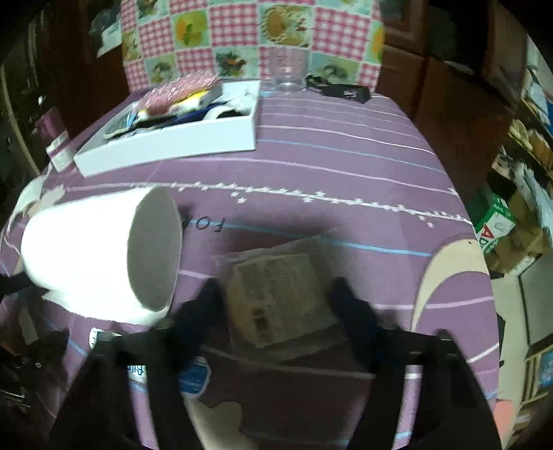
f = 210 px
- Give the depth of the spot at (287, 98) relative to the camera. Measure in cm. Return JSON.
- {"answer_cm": 33.9}
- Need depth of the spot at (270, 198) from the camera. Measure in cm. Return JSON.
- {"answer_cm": 17.2}
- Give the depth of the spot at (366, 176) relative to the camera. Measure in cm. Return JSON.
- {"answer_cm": 19.2}
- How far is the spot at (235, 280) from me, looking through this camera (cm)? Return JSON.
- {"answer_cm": 12.9}
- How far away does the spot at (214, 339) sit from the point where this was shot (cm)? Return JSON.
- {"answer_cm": 10.5}
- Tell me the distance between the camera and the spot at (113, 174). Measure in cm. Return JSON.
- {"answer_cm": 21.1}
